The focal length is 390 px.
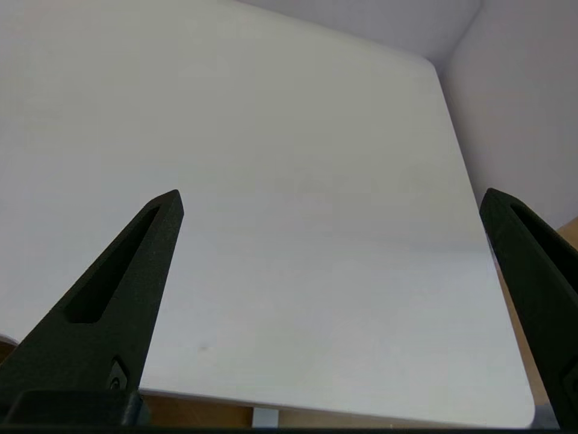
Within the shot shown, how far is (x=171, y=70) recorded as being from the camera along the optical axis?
0.481 meters

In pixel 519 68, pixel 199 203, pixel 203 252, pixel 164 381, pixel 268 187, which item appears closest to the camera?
pixel 164 381

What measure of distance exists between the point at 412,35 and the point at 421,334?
49.3 centimetres

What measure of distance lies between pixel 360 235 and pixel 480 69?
346 mm

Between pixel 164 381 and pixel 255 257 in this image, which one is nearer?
pixel 164 381

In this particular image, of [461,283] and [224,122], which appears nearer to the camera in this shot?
[461,283]

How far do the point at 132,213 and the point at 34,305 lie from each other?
104 mm

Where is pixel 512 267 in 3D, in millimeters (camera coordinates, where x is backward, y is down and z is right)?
(-103, 14, 60)

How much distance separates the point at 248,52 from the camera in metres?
0.552

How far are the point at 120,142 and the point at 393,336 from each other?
1.049 feet

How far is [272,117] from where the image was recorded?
0.477m

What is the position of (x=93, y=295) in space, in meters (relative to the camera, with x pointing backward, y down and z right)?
(-0.085, 0.017, -0.043)

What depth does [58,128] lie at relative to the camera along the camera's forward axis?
0.381 m

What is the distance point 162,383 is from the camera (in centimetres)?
27.1

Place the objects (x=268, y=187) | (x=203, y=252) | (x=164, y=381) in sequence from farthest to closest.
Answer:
1. (x=268, y=187)
2. (x=203, y=252)
3. (x=164, y=381)

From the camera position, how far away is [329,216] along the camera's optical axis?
404 millimetres

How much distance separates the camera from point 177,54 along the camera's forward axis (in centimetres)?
50.5

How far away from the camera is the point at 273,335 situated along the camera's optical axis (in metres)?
0.311

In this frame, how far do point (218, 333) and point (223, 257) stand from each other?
6.8cm

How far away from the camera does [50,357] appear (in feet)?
0.225

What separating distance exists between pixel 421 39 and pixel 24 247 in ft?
2.029

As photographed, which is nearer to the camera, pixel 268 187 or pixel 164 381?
pixel 164 381

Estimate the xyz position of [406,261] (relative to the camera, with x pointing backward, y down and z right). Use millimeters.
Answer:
(-394, 45, 120)
